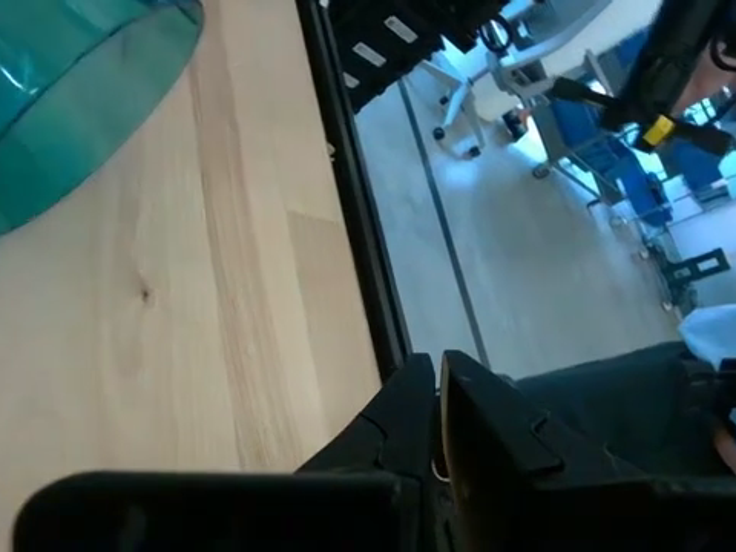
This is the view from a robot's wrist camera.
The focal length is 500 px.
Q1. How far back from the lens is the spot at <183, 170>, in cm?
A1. The depth is 22.2 cm.

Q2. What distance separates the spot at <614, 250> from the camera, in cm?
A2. Somewhere near 406.3 cm.

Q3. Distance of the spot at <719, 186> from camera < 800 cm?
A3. yes

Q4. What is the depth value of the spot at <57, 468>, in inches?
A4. Roughly 5.7 in from the viewpoint.

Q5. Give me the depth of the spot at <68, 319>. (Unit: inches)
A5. That's 6.4 in.

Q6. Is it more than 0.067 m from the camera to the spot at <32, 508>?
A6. no

